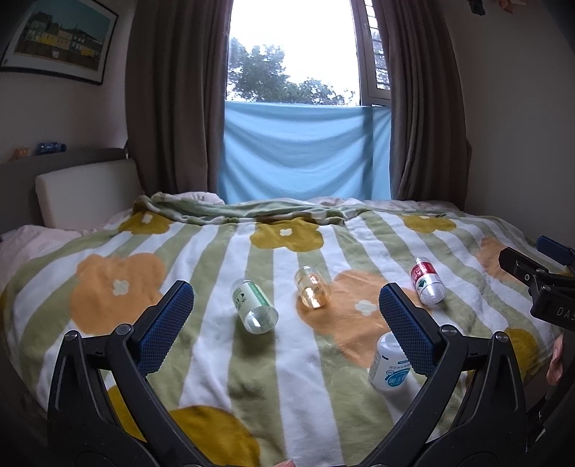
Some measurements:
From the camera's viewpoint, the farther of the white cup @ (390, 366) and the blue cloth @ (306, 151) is the blue cloth.
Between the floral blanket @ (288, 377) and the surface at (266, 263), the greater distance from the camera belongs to the surface at (266, 263).
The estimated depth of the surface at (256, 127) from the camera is 109 cm.
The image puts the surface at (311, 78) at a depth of 111 cm.
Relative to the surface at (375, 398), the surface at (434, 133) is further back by 89 cm.
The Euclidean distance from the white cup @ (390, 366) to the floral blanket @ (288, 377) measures 14 cm.
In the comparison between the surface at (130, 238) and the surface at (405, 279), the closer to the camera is the surface at (405, 279).
